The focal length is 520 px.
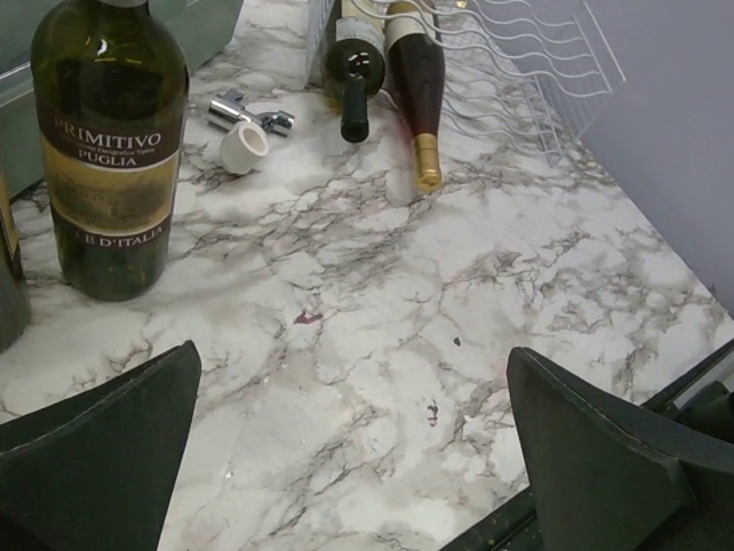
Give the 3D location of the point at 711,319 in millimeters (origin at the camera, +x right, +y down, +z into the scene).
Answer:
(464, 59, 686)

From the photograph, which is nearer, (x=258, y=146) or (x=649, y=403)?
(x=258, y=146)

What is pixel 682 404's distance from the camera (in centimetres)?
56.7

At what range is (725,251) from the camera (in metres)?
0.74

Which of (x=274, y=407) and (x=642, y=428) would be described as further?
(x=274, y=407)

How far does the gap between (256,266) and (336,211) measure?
115 mm

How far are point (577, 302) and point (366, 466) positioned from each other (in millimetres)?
338

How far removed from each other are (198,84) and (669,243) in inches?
27.76

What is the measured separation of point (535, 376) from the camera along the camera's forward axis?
12.3 cm

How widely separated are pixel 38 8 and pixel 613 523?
0.40 metres

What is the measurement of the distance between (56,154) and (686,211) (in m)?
0.81

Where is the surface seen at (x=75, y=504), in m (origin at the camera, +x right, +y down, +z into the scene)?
(-0.050, 0.039, 0.088)

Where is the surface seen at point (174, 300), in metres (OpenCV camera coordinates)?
(-0.151, 0.020, 0.412)

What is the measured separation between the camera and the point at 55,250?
0.40 meters

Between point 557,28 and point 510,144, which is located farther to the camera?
point 557,28

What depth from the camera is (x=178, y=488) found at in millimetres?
337

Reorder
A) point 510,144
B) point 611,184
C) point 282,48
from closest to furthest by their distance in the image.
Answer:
point 282,48 → point 510,144 → point 611,184

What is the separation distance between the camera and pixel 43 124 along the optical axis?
0.898ft

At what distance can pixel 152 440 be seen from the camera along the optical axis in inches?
4.64

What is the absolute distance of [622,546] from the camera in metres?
0.08

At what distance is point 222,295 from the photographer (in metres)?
0.43

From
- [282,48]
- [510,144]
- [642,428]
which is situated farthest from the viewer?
[510,144]

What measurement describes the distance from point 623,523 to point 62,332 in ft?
1.26
